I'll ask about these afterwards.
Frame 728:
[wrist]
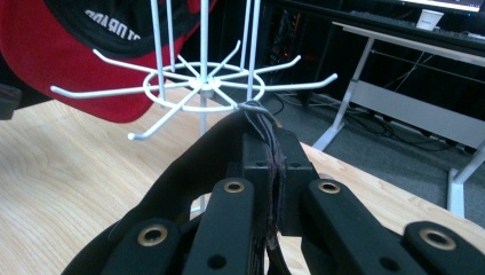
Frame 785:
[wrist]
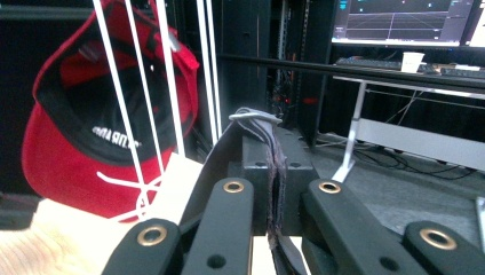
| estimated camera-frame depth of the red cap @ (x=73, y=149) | 0.3 m |
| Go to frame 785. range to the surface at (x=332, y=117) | 2.1 m |
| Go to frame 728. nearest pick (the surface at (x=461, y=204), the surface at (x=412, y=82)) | the surface at (x=461, y=204) |
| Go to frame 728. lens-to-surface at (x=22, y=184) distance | 0.3 m |
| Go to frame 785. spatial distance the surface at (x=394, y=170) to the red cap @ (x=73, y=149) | 1.9 m |
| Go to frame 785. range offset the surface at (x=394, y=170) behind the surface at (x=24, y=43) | 0.8 m |
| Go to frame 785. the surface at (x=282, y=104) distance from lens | 2.1 m |
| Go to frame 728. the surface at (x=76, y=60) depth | 0.3 m |
